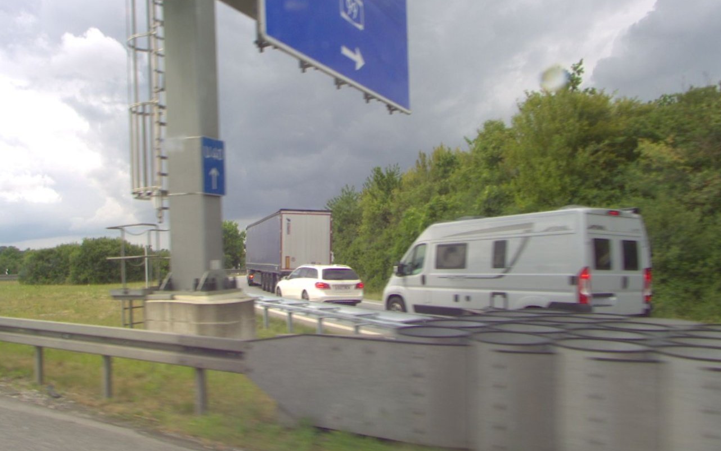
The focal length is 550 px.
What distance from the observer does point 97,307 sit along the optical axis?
62.8 ft

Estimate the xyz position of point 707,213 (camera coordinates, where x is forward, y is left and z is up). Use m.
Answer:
(19.29, -11.24, 0.36)

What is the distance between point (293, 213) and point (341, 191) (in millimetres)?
21167

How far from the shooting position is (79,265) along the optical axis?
41096 millimetres

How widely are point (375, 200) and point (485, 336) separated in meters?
36.3

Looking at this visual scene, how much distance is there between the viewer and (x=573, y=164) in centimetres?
2208

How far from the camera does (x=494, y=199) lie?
79.9 ft

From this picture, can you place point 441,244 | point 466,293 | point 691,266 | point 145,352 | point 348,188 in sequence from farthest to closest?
1. point 348,188
2. point 691,266
3. point 441,244
4. point 466,293
5. point 145,352

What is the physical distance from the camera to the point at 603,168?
2209 centimetres

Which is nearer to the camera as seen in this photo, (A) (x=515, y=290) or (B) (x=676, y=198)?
(A) (x=515, y=290)

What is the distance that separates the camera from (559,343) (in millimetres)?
4125

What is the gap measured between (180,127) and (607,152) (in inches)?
770

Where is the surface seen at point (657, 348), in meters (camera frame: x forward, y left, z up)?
(3.86, -1.97, -0.79)

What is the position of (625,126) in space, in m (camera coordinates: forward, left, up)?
(22.37, -10.00, 3.58)

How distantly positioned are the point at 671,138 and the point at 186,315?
19.5 metres

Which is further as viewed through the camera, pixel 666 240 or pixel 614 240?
pixel 666 240

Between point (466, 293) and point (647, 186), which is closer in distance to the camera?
point (466, 293)

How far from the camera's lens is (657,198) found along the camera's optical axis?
20.5 meters

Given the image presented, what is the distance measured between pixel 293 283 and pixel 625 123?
46.3ft

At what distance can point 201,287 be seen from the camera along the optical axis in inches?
332

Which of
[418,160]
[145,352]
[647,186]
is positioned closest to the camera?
[145,352]

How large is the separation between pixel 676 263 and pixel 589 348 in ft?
48.1

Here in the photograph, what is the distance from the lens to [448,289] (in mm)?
12200
